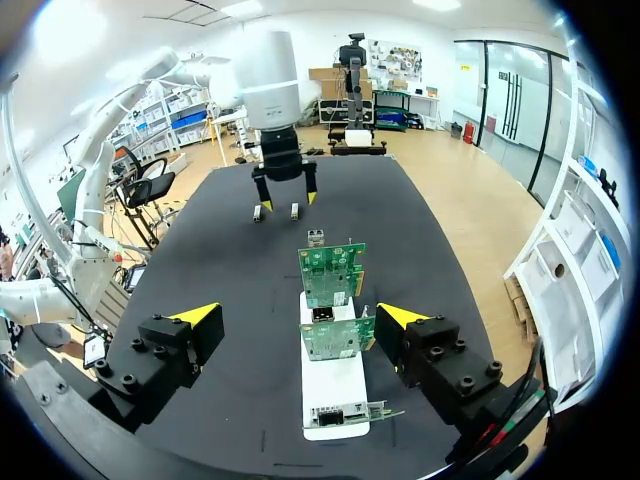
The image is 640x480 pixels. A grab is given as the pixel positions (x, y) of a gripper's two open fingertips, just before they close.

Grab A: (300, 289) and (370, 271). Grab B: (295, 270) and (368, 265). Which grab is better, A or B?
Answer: B

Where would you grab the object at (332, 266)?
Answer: [[296, 267], [367, 267]]

